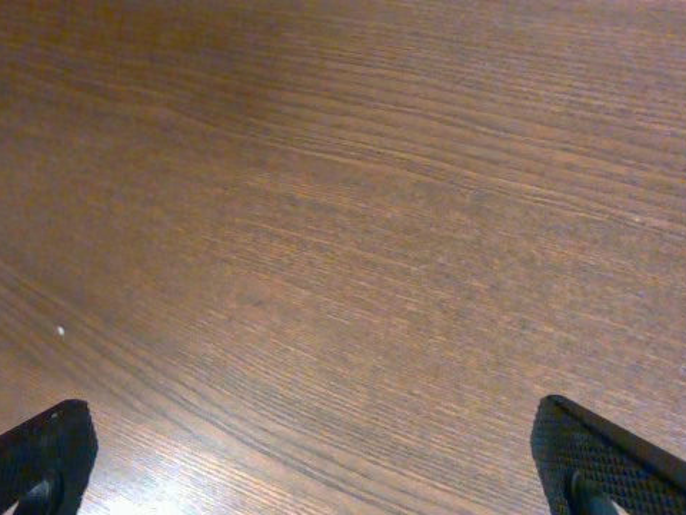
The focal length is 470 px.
Prompt: Give me the range from the camera to the surface at (369, 278). Report lengths in m.
Response: Approximately 0.239 m.

Prompt: Give me the range from the camera to the surface at (76, 338). Report lengths in m.
Response: Approximately 0.276 m.

Prompt: Give me the range from the camera to the surface at (313, 447). Report lengths in m.
Response: Approximately 0.238 m.

